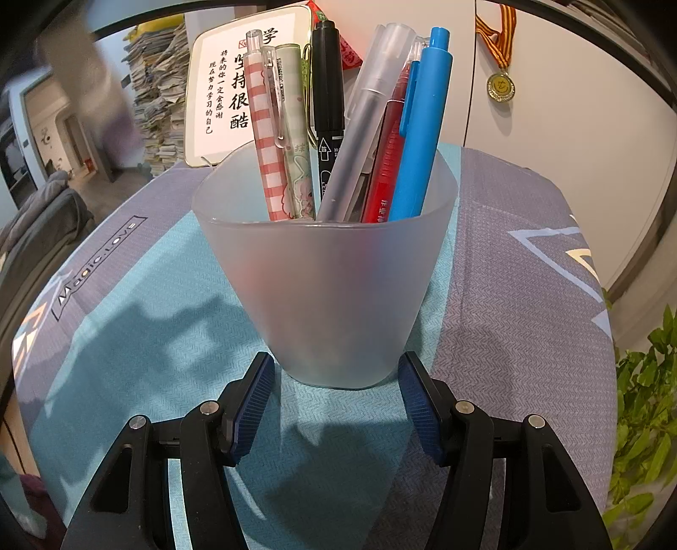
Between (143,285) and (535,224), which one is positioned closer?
(143,285)

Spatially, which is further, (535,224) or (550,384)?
(535,224)

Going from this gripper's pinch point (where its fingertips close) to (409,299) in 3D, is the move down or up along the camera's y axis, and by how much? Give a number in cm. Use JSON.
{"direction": "up", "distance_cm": 3.3}

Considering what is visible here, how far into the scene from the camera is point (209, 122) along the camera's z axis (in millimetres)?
275

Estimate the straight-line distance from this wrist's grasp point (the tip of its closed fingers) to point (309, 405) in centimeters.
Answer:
2.8

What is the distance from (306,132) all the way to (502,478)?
6.58 inches

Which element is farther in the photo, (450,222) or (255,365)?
(450,222)

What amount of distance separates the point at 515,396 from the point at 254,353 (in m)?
0.14

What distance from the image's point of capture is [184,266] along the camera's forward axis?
17.8 cm

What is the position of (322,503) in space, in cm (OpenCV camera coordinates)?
(-0.6, 8.9, 8.2)

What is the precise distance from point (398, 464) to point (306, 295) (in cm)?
8.5

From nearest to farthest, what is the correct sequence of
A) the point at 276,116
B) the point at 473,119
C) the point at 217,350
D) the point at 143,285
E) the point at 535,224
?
the point at 276,116
the point at 217,350
the point at 143,285
the point at 535,224
the point at 473,119

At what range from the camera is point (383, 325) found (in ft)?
0.26

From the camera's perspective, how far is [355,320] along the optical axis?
73 millimetres

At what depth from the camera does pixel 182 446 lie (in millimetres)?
53

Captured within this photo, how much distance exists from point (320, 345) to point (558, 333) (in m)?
0.15

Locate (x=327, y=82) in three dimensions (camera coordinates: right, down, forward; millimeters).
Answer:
(-3, -70, 68)

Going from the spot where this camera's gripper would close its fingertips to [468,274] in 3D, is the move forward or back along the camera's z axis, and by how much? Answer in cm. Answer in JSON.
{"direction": "forward", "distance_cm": 2.8}

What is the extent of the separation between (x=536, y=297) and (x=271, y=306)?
0.17 meters

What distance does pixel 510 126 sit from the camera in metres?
0.36

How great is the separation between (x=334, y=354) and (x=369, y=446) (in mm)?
49

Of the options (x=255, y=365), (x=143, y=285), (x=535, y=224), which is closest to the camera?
(x=255, y=365)

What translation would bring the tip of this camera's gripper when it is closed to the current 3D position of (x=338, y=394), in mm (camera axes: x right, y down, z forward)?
(0, 13, -14)

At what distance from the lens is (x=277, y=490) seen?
0.09m

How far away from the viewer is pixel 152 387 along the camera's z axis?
11.5cm

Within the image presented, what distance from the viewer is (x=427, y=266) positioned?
0.07m

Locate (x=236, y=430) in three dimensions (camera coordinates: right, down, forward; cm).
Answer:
(-3.1, 4.3, 6.7)
